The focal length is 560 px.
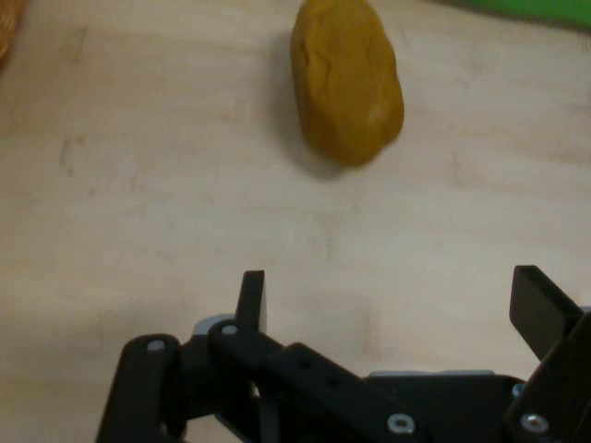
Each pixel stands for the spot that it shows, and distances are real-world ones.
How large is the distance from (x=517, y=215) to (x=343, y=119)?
116 mm

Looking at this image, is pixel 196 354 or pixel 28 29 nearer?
pixel 196 354

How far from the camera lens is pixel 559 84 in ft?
1.106

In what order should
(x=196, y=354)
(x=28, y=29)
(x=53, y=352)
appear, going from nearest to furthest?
(x=196, y=354)
(x=53, y=352)
(x=28, y=29)

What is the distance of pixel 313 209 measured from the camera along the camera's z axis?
296 millimetres

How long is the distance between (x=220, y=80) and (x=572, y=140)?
20.6 centimetres

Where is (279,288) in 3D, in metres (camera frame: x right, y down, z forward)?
(-0.008, 0.034, 0.281)

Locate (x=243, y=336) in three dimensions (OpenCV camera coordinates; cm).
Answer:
(-1.3, 2.8, 13.3)

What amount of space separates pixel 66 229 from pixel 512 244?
0.761 feet

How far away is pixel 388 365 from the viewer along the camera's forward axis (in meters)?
0.276

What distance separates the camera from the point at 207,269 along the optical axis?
11.03 inches

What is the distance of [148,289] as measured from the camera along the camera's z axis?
0.274m

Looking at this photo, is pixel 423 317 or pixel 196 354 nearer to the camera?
pixel 196 354

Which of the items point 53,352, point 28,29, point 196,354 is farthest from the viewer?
point 28,29

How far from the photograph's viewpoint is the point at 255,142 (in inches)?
11.99

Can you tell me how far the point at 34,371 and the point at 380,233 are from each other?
18.0 centimetres

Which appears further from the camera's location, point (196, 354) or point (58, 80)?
point (58, 80)

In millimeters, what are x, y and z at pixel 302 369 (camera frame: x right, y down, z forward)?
(1, 30, 112)

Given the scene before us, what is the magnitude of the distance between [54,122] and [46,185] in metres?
0.036

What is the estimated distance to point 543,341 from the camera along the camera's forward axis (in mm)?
157

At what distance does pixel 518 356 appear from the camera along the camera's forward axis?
0.932 feet

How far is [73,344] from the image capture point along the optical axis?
0.263 metres
